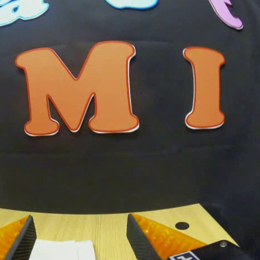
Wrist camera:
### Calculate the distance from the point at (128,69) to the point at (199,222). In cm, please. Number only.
66.4

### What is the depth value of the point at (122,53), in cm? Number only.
51.6

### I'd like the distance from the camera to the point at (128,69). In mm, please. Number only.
528

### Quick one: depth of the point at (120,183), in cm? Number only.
62.3

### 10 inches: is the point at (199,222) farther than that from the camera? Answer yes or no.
yes

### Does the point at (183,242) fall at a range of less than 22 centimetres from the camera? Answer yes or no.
yes

